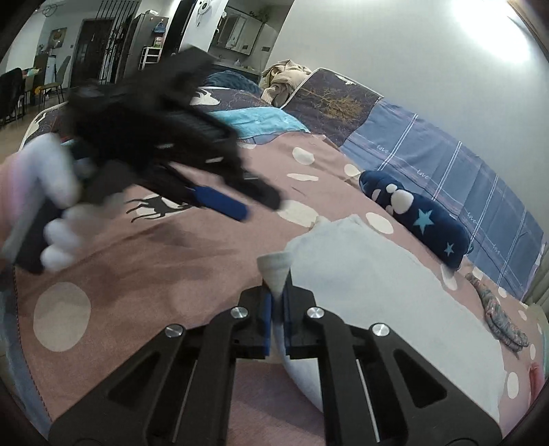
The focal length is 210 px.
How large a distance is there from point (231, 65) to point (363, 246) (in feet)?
11.747

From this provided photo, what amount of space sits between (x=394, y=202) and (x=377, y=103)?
0.863 metres

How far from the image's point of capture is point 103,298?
0.110m

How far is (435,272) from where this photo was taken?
28.8 centimetres

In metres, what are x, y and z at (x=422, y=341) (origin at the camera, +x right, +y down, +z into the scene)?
(0.159, 0.135, 0.156)

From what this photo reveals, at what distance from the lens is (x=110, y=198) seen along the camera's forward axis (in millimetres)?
96

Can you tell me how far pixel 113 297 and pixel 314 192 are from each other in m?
0.348

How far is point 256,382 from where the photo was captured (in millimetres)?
104

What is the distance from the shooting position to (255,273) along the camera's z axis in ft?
0.601

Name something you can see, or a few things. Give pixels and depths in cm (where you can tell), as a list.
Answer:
- small pale blue-white garment [360, 284]: 19.6 cm
- pink dotted bedspread [154, 260]: 16.0 cm
- blue plaid pillow [463, 178]
- patterned sock [497, 315]

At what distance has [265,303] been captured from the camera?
0.086 metres

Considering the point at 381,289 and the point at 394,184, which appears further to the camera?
the point at 394,184

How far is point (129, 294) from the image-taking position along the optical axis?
124mm

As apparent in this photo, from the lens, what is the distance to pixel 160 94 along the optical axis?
7.9 cm

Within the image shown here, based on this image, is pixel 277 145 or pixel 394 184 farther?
pixel 277 145

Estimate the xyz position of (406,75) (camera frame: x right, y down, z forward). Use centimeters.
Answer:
(79.0, -85.4, 86.9)

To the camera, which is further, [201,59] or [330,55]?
[330,55]

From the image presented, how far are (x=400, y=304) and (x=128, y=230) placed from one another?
302mm
